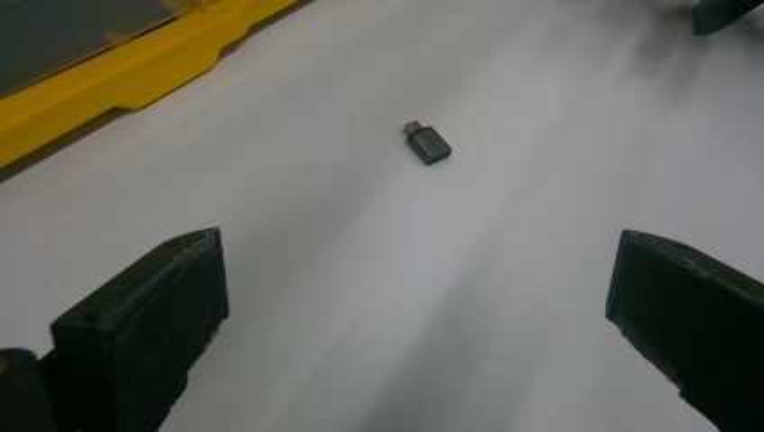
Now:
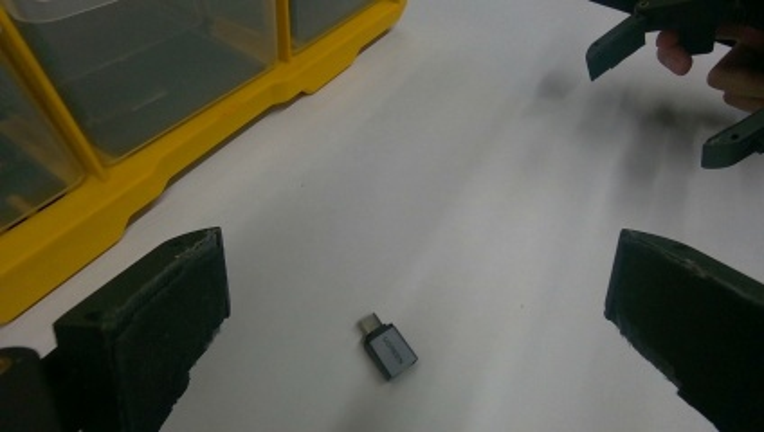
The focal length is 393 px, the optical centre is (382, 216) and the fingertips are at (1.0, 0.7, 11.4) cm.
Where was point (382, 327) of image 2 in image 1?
[422, 129]
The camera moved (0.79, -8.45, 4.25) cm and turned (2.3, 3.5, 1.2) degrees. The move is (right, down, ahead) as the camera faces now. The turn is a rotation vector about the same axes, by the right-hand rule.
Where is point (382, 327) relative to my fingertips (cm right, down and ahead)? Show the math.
Same point in image 1: (422, 129)
Lens distortion: small
Corrected for the turn = (422, 129) rotated by (-2.3, -3.5, -1.2) degrees = (396, 145)
Parallax in y = 145 − 327 = -182 px
Pixels from centre = 145 − 216 = -71 px
Depth = (focal length × move down − pixels from centre × move ahead) / parallax = (393 × (-8.45) − (-71) × 4.25) / (-182) = (-3320.85 − (-301.75)) / (-182) = -3019.1 / (-182) = 16.6 cm
Right of the camera = (x − centre x) × depth / focal length = (382 − 382) × 16.6 / 393 = 0.0 cm
Down from the camera = (y − centre y) × depth / focal length = (327 − 216) × 16.6 / 393 = 4.7 cm
Offset = (right, down, depth) − fingertips = (0.0, 4.7, 16.6) − (1.0, 0.7, 11.4) = (-1.0, 4.0, 5.2) cm
Between the fingers? no
